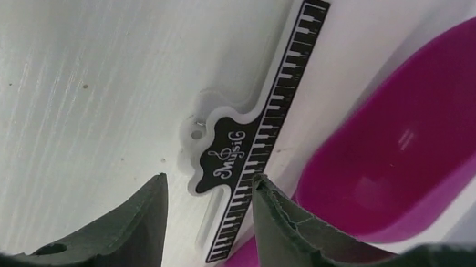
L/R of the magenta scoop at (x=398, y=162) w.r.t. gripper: Right.
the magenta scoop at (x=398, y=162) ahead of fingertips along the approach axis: 0.008 m.
